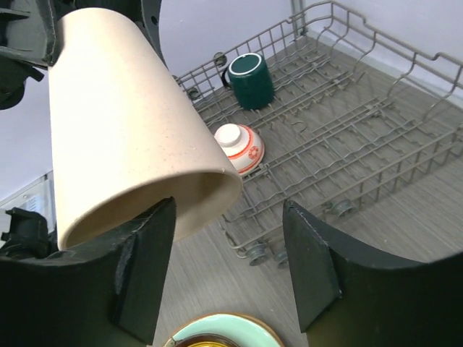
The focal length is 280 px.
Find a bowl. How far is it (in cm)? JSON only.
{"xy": [240, 142], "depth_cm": 51.2}
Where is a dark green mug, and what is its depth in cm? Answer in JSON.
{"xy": [251, 84], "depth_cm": 57.4}
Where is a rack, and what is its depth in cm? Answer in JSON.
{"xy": [351, 133], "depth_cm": 51.4}
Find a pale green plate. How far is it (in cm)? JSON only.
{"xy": [241, 330], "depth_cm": 35.2}
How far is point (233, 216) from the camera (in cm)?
49.1
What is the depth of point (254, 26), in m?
0.731
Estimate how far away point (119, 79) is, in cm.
13.1
